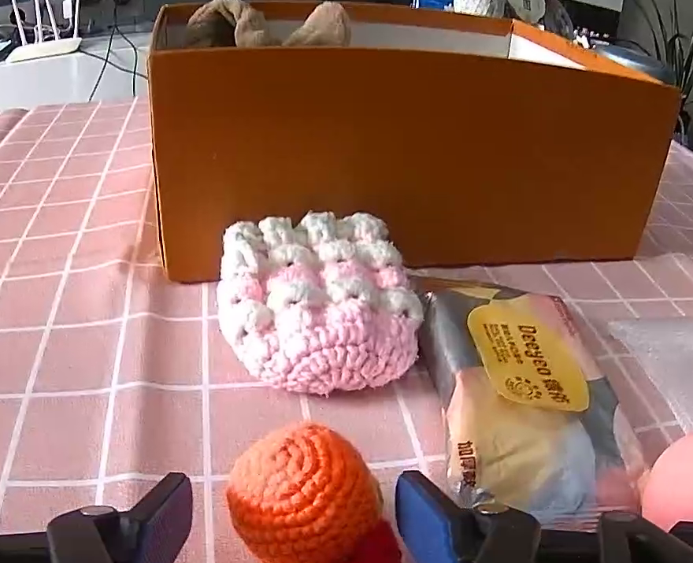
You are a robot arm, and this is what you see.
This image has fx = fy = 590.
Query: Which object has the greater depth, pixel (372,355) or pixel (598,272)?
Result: pixel (598,272)
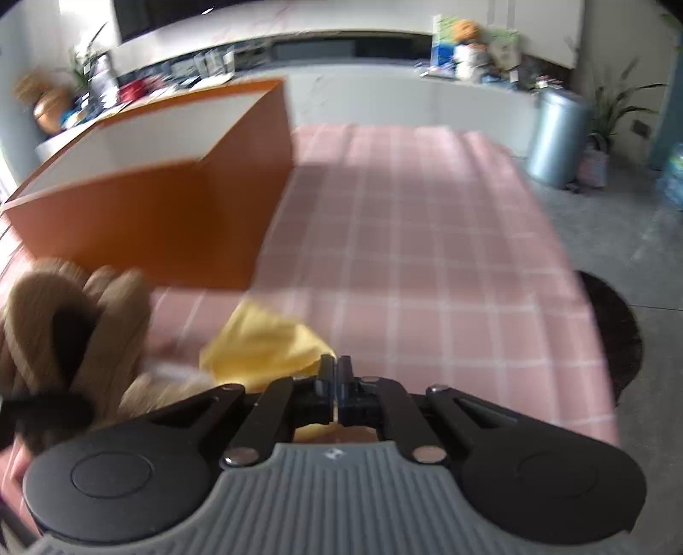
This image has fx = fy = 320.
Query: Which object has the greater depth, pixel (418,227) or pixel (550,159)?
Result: pixel (550,159)
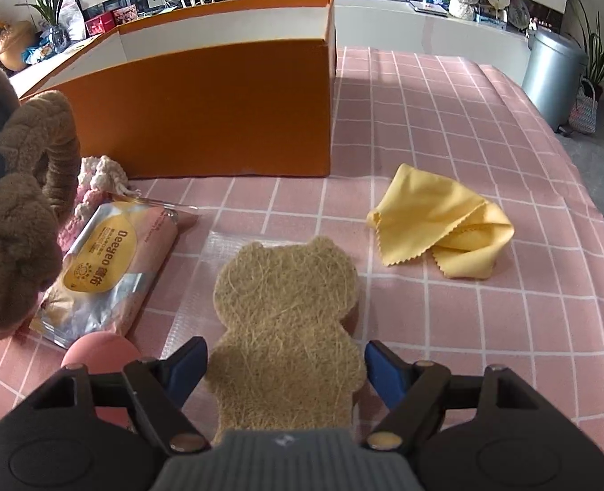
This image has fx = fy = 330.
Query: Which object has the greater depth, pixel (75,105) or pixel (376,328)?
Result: pixel (75,105)
